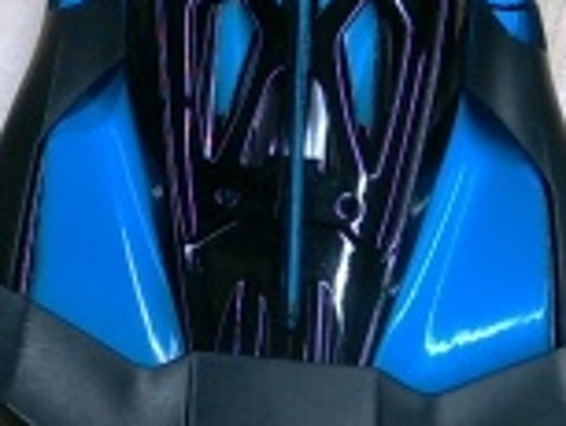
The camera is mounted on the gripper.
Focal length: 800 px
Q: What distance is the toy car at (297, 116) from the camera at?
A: 7.9 cm.
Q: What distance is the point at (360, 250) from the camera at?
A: 7.6 cm.
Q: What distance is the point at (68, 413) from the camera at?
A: 6.4 cm.
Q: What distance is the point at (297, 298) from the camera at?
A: 7.4 cm.
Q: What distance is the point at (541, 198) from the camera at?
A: 8.0 cm.
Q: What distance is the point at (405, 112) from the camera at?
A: 8.2 cm.
